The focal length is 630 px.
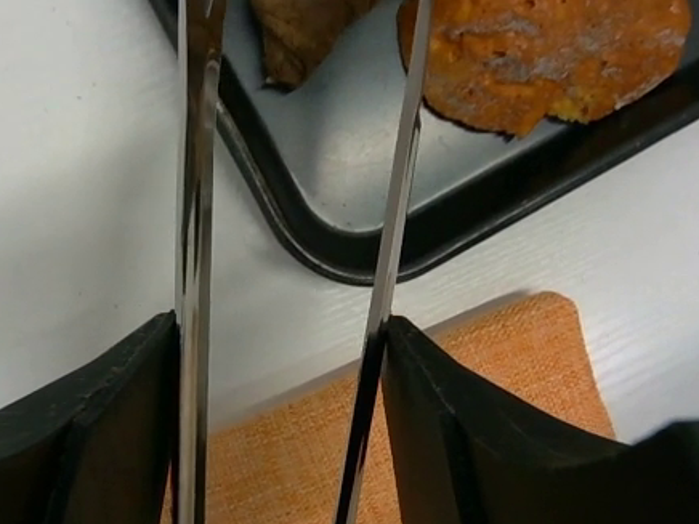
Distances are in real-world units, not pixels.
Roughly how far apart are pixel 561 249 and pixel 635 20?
8.3 centimetres

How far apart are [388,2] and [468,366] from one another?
13.1cm

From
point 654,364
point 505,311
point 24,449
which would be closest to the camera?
point 24,449

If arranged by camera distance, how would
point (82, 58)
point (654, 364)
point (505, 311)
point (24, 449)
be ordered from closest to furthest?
point (24, 449)
point (82, 58)
point (505, 311)
point (654, 364)

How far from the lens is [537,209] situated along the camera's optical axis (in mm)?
218

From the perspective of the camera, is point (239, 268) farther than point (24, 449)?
Yes

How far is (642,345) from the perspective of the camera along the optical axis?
0.254 metres

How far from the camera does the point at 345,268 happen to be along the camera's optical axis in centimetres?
21.0

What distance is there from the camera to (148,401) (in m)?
0.116

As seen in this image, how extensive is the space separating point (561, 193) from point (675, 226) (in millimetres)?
65

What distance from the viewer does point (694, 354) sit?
25.9 cm

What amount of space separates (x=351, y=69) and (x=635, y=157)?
0.115 meters

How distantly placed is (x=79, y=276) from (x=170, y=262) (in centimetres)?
3.1

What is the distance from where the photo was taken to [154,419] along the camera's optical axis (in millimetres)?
122

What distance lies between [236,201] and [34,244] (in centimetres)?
7.0

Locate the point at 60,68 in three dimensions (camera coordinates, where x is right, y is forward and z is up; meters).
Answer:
(-0.097, 0.203, 0.065)

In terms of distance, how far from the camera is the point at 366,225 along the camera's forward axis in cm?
22.8

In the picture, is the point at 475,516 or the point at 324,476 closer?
the point at 475,516

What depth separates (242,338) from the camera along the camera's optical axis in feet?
0.727

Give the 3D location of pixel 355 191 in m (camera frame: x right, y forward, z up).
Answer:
(0.002, 0.226, 0.025)

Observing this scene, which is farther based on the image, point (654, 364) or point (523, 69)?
point (654, 364)

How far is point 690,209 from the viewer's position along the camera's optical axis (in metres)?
0.254

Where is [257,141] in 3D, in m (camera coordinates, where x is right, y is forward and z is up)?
(-0.031, 0.210, 0.041)
